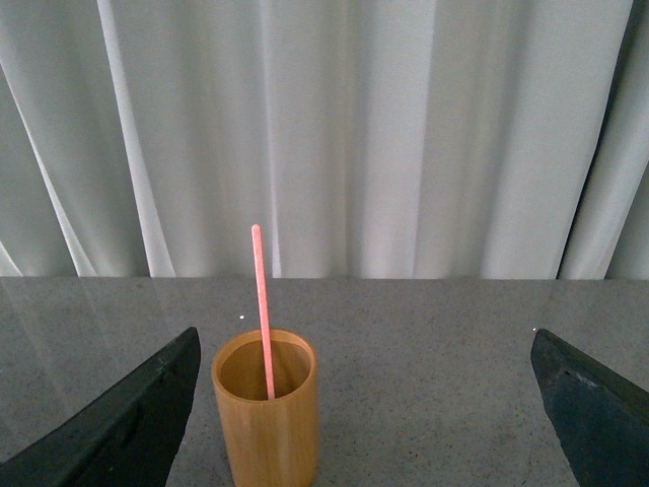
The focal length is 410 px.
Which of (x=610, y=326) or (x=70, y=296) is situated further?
(x=70, y=296)

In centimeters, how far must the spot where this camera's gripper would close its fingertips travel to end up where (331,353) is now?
40.9

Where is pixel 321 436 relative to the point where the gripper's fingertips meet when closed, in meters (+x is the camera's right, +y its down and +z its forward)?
(-0.011, 0.162, 0.294)

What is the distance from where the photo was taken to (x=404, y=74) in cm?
48.3

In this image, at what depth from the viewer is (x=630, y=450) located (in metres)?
0.072

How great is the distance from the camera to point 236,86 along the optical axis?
523 mm

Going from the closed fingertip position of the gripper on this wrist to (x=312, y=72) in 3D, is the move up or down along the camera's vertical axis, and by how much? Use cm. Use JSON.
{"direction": "up", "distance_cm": 23.5}

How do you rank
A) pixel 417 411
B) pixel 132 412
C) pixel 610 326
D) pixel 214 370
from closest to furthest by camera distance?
1. pixel 132 412
2. pixel 214 370
3. pixel 417 411
4. pixel 610 326

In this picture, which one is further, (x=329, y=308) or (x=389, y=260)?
(x=389, y=260)

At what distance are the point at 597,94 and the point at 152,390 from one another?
59.5 centimetres

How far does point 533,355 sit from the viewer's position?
0.100 meters

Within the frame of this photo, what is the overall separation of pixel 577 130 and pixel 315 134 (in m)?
0.337

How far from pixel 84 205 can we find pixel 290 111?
336mm

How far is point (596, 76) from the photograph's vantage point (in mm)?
481

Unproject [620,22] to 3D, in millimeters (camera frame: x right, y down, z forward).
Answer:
(331, -254, 451)

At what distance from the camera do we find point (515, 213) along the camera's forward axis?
0.581 m

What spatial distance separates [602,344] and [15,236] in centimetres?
85.7

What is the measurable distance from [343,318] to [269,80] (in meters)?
0.319

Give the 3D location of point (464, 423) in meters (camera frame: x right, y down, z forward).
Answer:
(0.142, 0.177, 0.407)

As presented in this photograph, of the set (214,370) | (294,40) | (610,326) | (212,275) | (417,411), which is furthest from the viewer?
(212,275)

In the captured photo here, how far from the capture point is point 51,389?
45.4 centimetres

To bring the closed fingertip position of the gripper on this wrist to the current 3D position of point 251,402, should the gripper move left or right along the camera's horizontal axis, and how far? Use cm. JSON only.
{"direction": "left", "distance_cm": 5.8}

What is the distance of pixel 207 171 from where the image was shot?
22.62 inches

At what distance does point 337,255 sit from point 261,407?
1.243 feet

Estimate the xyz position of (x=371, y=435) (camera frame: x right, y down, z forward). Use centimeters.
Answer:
(4.6, 18.4, 39.6)

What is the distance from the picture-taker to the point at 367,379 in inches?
18.01

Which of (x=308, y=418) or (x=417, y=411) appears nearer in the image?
(x=308, y=418)
